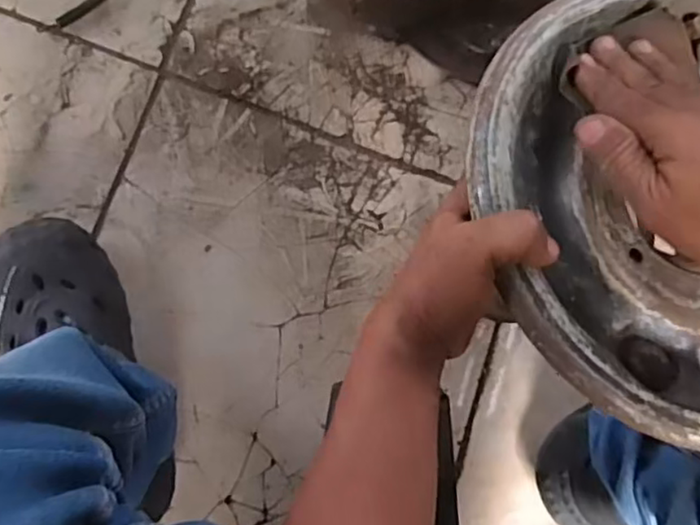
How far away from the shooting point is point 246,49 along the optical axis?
65.1cm

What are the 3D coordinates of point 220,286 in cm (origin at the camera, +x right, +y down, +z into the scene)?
(-12.7, 2.2, 63.0)

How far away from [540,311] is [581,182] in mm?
86

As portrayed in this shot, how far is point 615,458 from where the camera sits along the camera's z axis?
22.70 inches

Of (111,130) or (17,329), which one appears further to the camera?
(111,130)

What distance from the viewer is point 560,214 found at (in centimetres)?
37.9

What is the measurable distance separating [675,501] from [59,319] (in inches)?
20.29

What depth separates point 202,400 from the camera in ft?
2.031

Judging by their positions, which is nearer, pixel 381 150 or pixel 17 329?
pixel 17 329

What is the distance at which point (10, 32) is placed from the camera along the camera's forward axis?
60.2 centimetres

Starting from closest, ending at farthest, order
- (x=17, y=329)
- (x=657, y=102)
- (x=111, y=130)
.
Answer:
(x=657, y=102)
(x=17, y=329)
(x=111, y=130)

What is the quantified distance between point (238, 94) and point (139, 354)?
27.3cm

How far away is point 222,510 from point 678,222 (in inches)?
18.51

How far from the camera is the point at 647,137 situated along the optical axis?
13.45 inches

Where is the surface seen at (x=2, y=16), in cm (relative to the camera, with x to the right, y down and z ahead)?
(-33.8, -23.9, 60.2)

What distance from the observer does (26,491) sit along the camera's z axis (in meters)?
0.217

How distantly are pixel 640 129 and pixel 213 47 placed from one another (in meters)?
0.443

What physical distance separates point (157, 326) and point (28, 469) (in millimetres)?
397

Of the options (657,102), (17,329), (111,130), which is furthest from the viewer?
(111,130)

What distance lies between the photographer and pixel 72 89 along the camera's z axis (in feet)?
2.009

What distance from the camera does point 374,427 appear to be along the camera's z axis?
0.321 m

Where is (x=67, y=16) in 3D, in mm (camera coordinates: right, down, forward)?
(-278, -242, 613)
